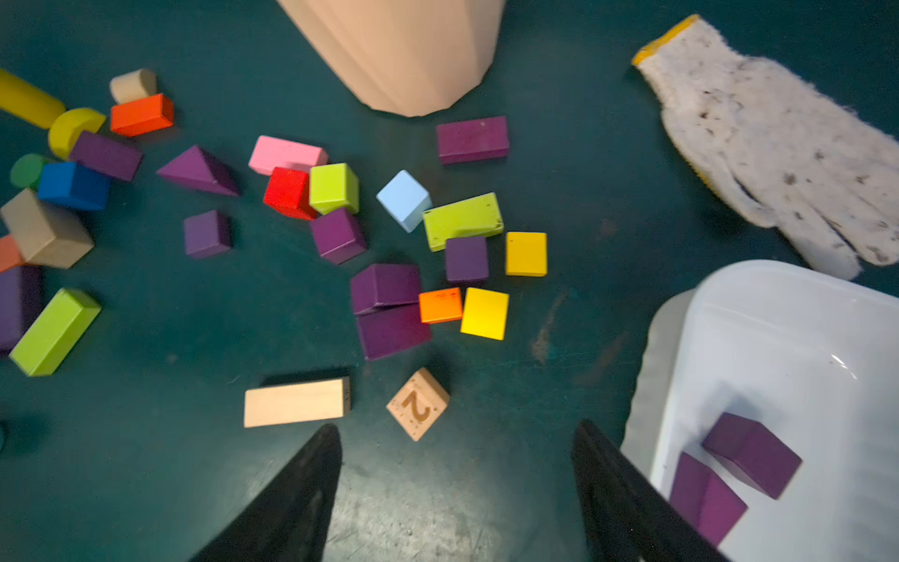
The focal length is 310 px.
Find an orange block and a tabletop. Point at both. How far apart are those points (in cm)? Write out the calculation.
Orange block: pixel (439, 305), depth ≈ 22.8 cm
Tabletop: pixel (584, 194), depth ≈ 26.7 cm
Offset in the image plane ≈ 14.7 cm
Depth offset = 26.7 - 22.8 = 3.9 cm
Straight-line distance = √(offset in the image plane² + depth offset²) = √(14.7² + 3.9²) = 15.2 cm
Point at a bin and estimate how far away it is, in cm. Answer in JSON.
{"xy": [801, 341], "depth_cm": 22.5}
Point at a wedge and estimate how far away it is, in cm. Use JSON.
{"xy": [196, 173], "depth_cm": 26.5}
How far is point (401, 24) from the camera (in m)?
0.199
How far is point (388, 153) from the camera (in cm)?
28.7
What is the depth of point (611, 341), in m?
0.240
